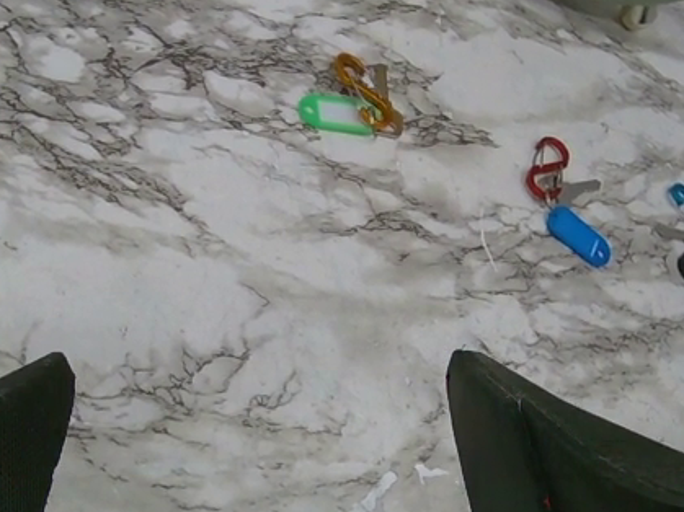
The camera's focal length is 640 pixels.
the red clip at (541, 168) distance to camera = 40 cm.
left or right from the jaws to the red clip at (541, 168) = Right.
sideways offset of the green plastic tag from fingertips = Right by 3 cm.
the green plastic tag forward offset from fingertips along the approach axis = 22 cm.
